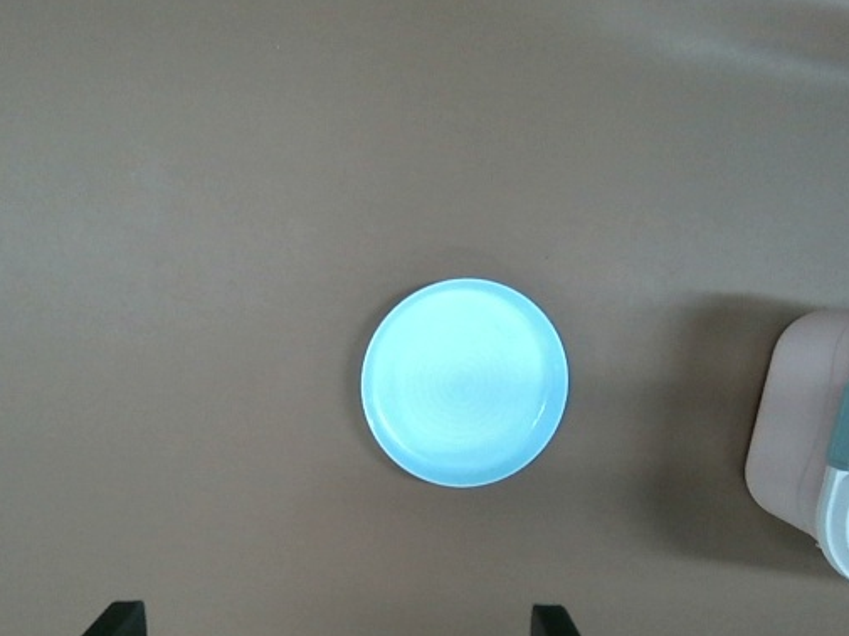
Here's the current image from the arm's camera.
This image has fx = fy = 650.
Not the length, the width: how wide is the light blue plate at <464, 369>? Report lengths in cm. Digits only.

18.5

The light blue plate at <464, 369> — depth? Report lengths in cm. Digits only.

59.2

